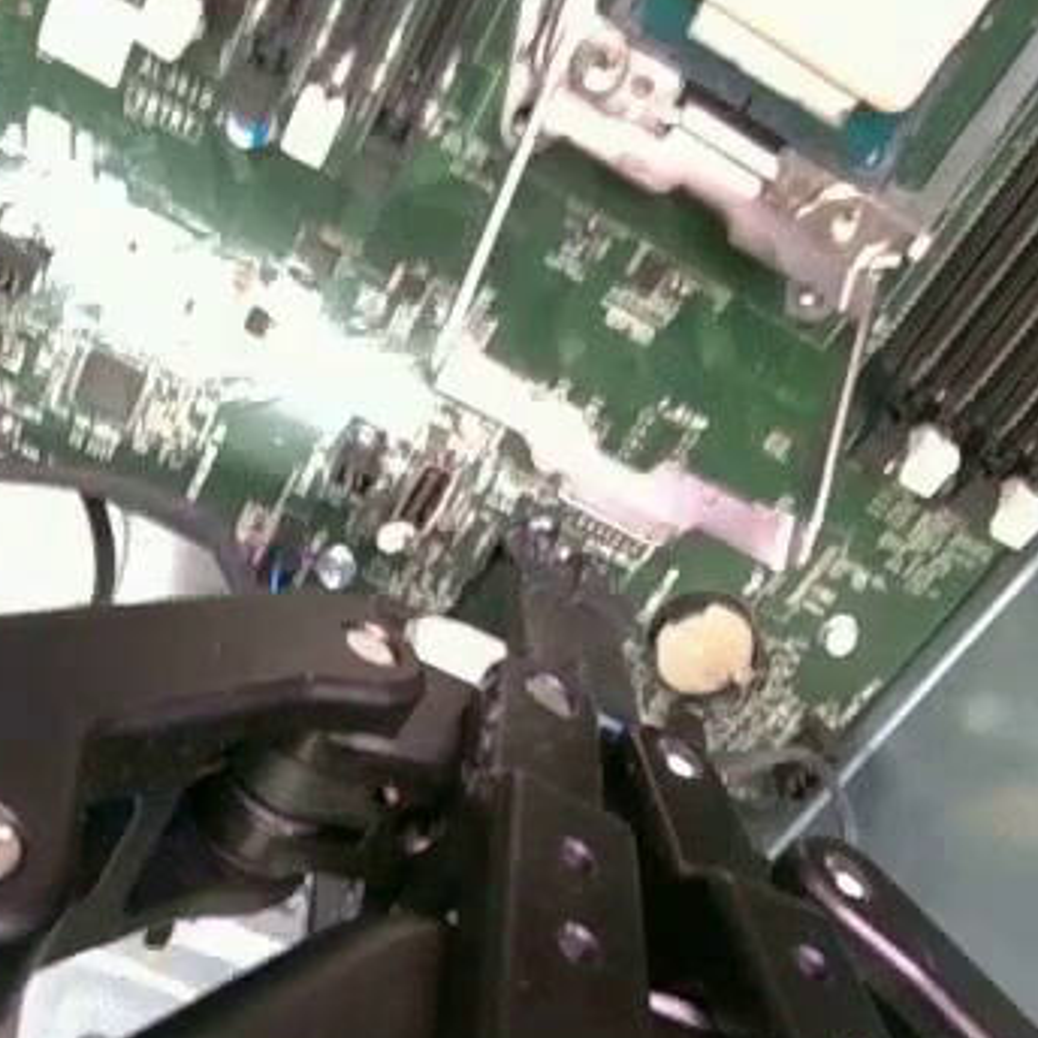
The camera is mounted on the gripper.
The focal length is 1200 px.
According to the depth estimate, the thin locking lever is 198 millimetres from the camera.
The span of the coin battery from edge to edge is 21 millimetres.
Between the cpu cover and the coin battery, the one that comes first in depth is the cpu cover.
